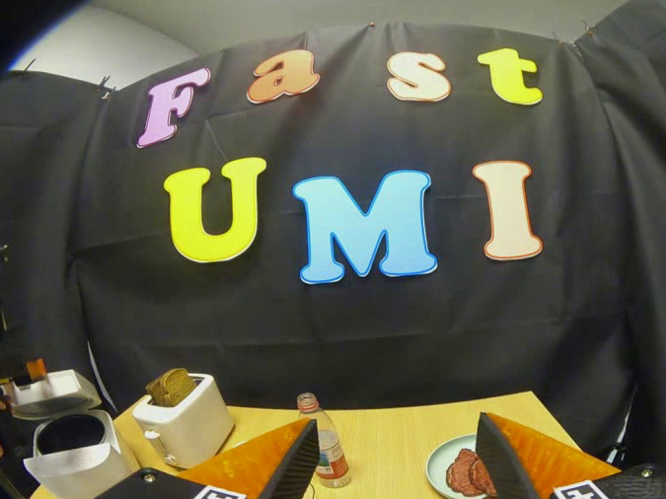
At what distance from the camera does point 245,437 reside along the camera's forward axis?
59.7cm

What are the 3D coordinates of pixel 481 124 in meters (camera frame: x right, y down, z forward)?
(0.396, -0.420, 0.779)

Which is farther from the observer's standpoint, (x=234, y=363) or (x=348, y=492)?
(x=234, y=363)

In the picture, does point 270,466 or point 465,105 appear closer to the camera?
point 270,466

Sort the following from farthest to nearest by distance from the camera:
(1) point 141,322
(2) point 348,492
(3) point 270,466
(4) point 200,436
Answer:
1. (1) point 141,322
2. (4) point 200,436
3. (2) point 348,492
4. (3) point 270,466

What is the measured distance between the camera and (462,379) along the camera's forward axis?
0.728 metres

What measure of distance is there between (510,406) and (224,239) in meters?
0.875

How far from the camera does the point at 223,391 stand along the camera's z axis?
2.787 ft

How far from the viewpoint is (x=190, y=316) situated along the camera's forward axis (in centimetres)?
86.2

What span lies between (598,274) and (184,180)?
4.121 feet

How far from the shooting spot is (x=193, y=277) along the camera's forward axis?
864 millimetres

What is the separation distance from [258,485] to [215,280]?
83.9 centimetres

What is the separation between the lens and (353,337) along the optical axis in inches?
31.27

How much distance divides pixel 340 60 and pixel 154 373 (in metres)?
1.272

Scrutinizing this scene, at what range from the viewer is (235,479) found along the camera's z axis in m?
0.078

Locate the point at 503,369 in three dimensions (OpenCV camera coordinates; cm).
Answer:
(44.6, 35.8, 70.4)

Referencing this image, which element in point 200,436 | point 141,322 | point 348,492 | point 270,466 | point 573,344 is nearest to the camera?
point 270,466

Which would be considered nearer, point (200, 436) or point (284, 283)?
point (200, 436)

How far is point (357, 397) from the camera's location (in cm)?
78.6

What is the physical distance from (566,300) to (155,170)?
130.4 cm

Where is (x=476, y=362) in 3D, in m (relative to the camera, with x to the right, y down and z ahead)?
(0.367, 0.332, 0.724)

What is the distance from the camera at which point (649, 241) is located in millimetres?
526

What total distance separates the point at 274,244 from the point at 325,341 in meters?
0.319
